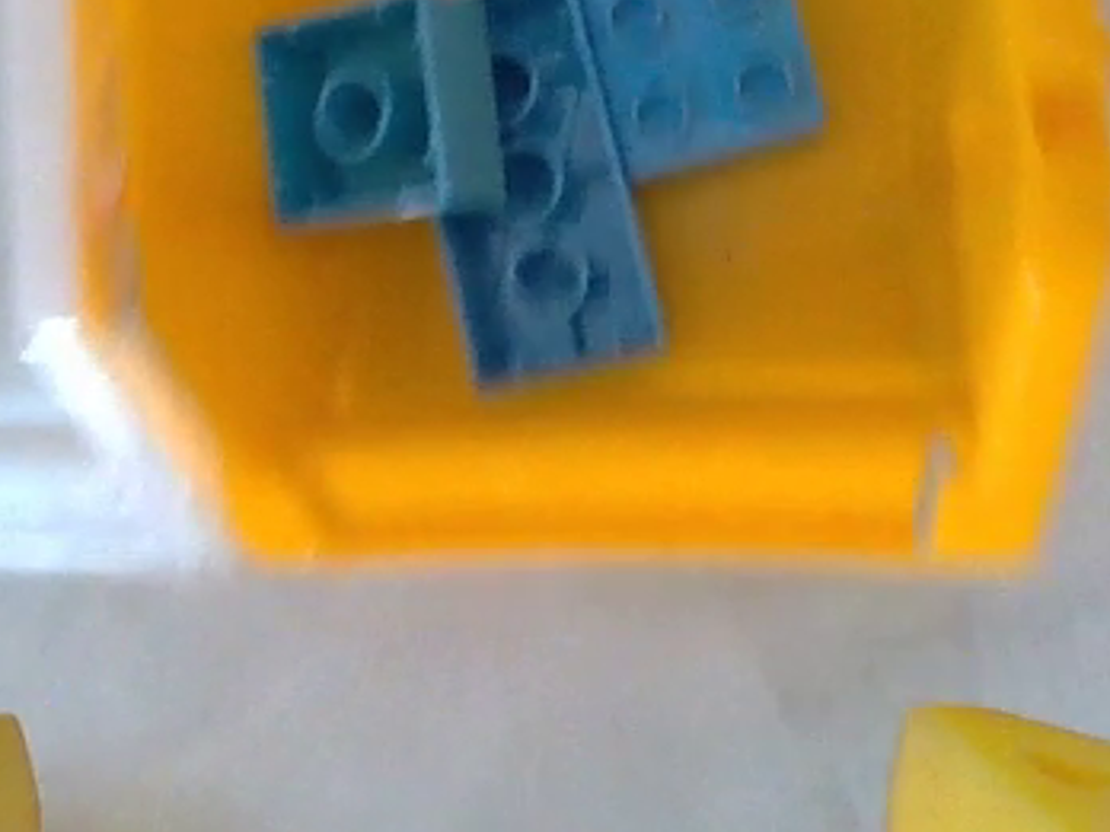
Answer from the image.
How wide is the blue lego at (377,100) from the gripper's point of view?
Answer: 3.5 cm
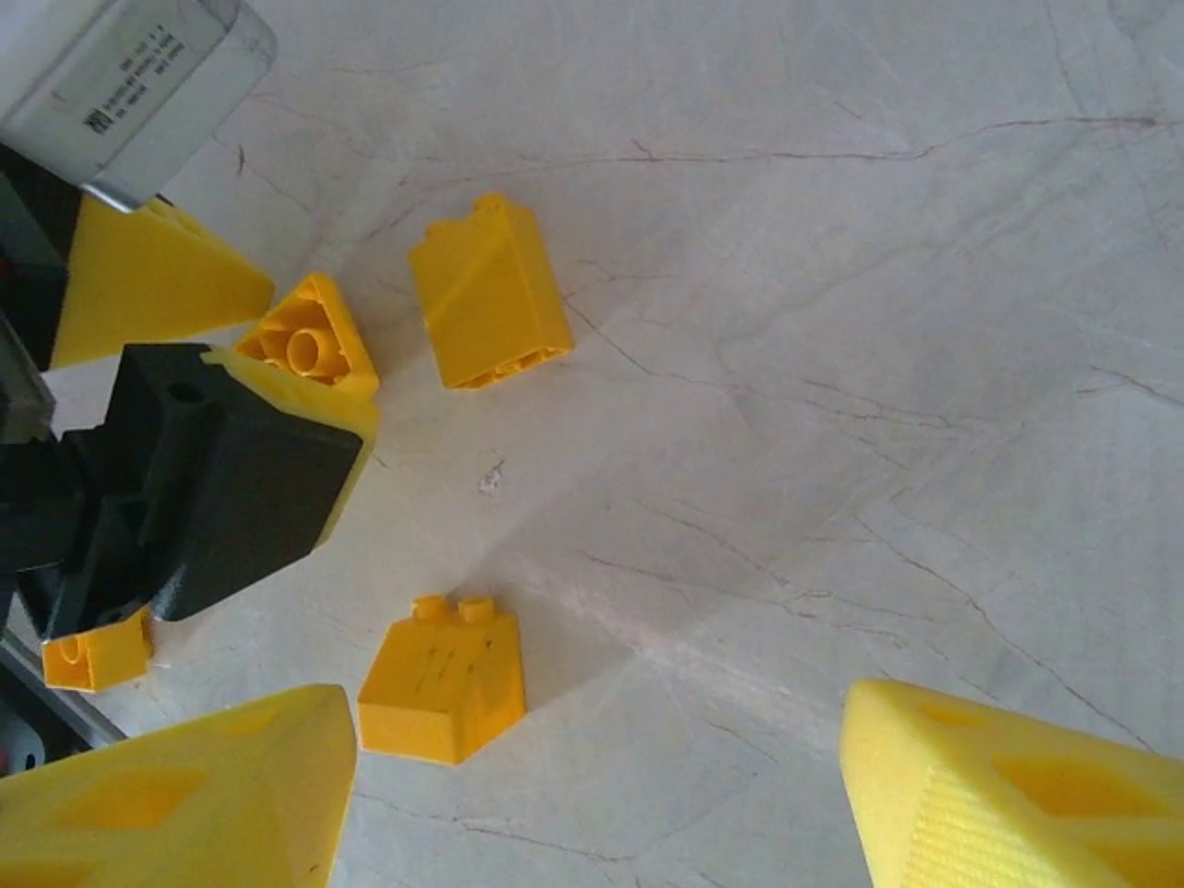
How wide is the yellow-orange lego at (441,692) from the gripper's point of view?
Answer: 4.0 cm
